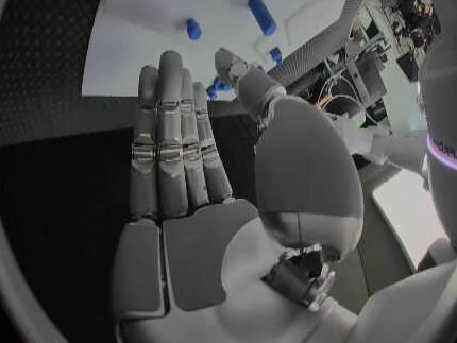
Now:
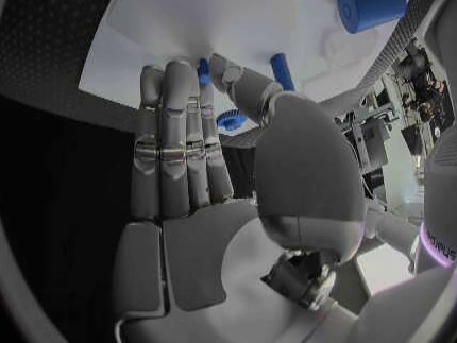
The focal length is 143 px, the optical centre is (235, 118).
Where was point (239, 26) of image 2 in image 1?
out of view
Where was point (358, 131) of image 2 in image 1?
[353, 67]
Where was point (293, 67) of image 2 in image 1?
[272, 7]
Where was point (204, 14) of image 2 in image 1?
out of view
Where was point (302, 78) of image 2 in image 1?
[283, 18]
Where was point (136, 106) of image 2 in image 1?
[137, 92]
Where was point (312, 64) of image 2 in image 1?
[289, 0]
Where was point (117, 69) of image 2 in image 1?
[115, 57]
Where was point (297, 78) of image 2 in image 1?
[277, 18]
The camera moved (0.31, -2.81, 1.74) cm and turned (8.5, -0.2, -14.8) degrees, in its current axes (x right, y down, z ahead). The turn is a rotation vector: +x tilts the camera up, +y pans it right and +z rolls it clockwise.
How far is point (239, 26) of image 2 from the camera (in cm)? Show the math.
Same point in image 1: out of view, so can't triangulate
Depth ≈ 10.9 cm
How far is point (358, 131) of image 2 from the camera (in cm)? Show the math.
Same point in image 1: (353, 67)
Lens distortion: too large to triangulate
Depth ≈ 94.4 cm
